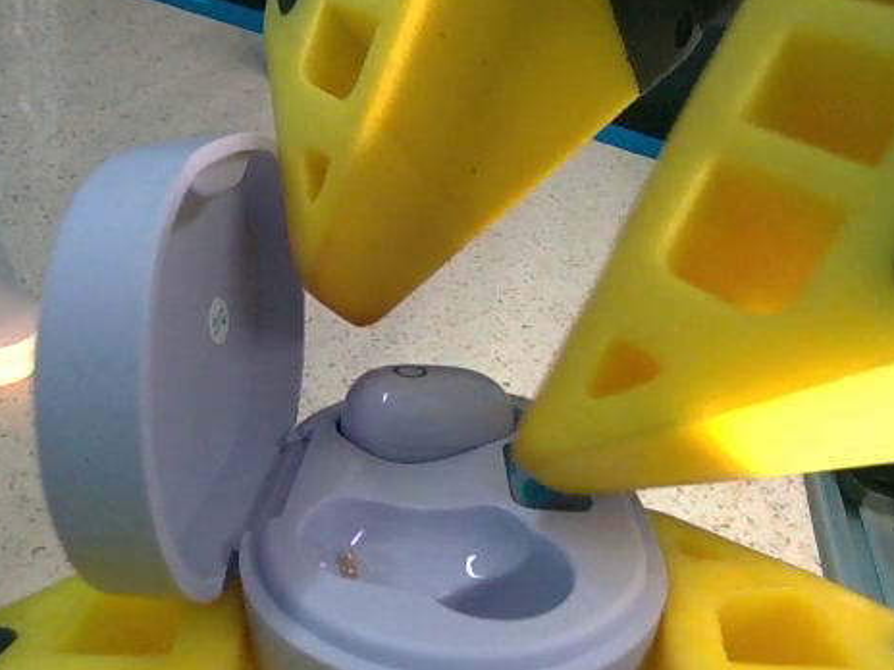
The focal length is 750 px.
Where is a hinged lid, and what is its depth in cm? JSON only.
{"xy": [149, 424], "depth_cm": 4.9}
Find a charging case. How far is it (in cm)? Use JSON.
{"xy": [428, 607], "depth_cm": 5.7}
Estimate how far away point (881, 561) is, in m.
0.332
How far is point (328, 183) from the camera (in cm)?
8.5
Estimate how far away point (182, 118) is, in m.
0.512
